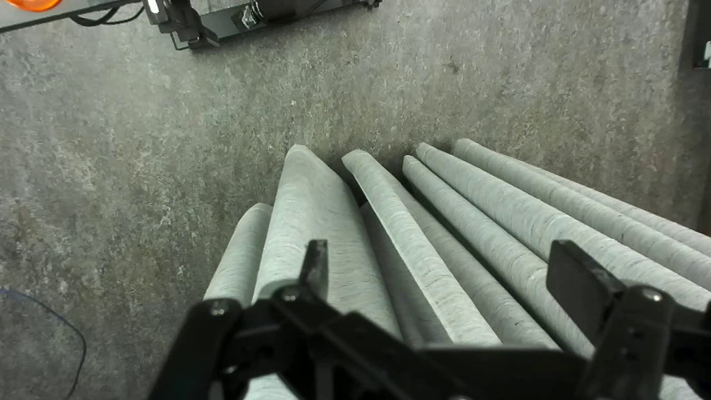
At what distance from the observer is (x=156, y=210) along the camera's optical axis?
1382mm

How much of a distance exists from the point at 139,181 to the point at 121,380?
2.495 ft

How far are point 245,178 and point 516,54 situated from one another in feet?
3.271

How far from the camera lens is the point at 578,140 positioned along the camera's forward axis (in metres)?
1.440

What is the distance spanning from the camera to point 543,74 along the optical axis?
1.374 metres

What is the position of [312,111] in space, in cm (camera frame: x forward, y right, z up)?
(135.3, -14.6, 29.5)

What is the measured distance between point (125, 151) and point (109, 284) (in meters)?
0.476

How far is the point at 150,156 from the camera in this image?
52.80 inches

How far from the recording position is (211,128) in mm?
1337

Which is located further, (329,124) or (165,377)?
(329,124)

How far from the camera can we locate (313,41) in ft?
4.258

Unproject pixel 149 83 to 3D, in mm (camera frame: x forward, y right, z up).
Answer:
(1288, -654, 370)

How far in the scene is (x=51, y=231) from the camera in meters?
1.364

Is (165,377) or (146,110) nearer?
(165,377)

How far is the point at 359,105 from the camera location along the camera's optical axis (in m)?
1.360

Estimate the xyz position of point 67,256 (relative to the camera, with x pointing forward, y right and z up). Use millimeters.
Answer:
(1387, -982, -190)

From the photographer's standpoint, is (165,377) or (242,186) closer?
(165,377)

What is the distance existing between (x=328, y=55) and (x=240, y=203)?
0.576 metres

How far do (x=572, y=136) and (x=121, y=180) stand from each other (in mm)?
1548

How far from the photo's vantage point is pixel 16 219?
4.410 feet

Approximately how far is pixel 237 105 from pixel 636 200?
147.1 centimetres
